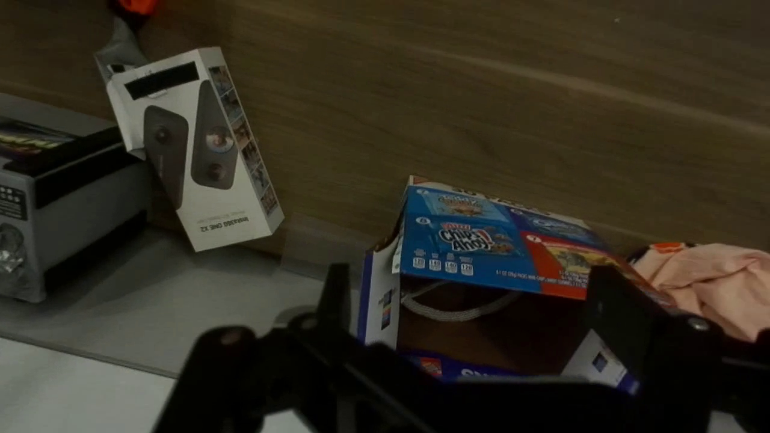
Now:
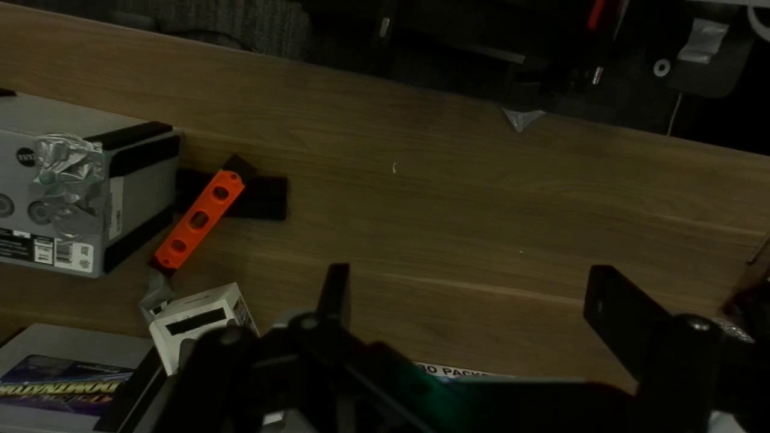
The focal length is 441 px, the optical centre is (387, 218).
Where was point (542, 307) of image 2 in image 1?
[635, 117]
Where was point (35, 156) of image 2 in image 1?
out of view
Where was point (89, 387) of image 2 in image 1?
[21, 140]
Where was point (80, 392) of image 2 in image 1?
[8, 141]
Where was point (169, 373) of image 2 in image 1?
[129, 148]
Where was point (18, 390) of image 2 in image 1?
out of view
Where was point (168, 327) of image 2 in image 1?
[128, 87]
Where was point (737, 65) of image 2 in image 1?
out of view
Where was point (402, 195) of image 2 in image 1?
out of view
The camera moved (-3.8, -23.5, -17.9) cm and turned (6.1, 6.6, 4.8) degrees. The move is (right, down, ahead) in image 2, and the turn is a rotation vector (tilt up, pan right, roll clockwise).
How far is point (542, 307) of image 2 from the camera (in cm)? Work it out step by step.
Match in image 1: (635, 117)
Lens distortion: small
Corrected for the turn = (635, 117) rotated by (-6.1, -6.6, -4.8) degrees = (561, 153)
Shift in y = 153 - 307 = -154 px
Pixels from centre = 153 - 218 = -65 px
Depth = (focal length * move down - pixels from centre * move ahead) / shift = (441 * (-23.5) - (-65) * (-17.9)) / (-154) = (-10363.5 - 1163.5) / (-154) = -11527 / (-154) = 74.9 cm
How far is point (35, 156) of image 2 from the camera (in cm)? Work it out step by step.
Match in image 1: out of view, so can't triangulate
Depth ≈ 42.2 cm
